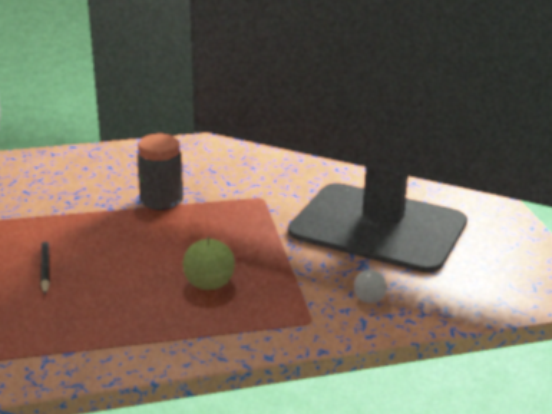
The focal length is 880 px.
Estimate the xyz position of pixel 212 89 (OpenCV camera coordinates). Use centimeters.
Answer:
(-8.9, -16.5, 123.8)

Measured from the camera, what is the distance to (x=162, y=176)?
1.223 meters

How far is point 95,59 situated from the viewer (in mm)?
2280

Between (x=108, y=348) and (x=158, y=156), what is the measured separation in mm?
320

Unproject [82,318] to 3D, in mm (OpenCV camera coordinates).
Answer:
(-224, 129, 1030)

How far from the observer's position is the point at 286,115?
1204 millimetres

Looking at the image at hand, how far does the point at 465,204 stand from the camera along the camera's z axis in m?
1.286

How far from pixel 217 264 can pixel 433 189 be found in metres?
0.421

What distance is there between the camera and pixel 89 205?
1268mm

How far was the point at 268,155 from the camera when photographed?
4.658ft

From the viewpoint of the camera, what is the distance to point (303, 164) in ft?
4.574

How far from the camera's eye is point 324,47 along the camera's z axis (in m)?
1.133

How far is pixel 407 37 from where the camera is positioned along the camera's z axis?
3.536ft

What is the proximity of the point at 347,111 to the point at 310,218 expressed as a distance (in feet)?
0.535

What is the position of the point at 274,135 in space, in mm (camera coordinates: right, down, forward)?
(-2, -100, 1227)
